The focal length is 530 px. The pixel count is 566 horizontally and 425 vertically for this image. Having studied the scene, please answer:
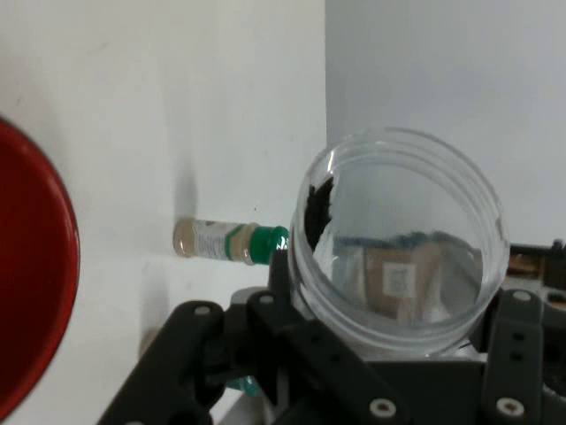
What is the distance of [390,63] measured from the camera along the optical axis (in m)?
0.93

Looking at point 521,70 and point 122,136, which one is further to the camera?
point 521,70

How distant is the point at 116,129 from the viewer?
0.40 meters

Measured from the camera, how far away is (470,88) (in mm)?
896

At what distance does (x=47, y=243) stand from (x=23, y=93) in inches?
3.98

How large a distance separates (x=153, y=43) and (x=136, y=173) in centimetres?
10.7

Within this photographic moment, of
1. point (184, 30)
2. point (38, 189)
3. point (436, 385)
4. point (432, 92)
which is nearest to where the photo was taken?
point (436, 385)

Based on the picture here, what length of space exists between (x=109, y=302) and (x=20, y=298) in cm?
12.0

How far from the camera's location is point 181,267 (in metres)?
0.49

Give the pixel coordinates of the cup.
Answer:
(398, 239)

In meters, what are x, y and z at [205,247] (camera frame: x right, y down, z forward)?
(-0.068, 0.031, 0.464)

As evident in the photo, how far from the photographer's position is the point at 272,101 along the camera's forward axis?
0.65 meters

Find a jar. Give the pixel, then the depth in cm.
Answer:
(225, 240), 45.5 cm

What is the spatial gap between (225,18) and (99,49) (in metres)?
0.19

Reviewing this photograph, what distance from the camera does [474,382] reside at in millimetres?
111

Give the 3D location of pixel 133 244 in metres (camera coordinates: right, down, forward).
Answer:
(-0.120, 0.026, 0.429)

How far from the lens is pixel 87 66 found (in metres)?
0.37

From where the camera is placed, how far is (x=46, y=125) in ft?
1.14

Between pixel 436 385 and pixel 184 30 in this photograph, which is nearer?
pixel 436 385
